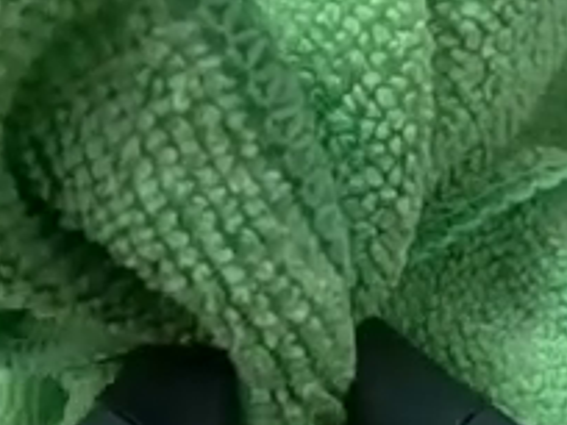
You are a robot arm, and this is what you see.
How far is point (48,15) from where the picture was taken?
73 mm
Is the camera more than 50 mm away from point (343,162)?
Yep
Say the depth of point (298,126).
81 mm
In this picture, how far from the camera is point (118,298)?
86 mm
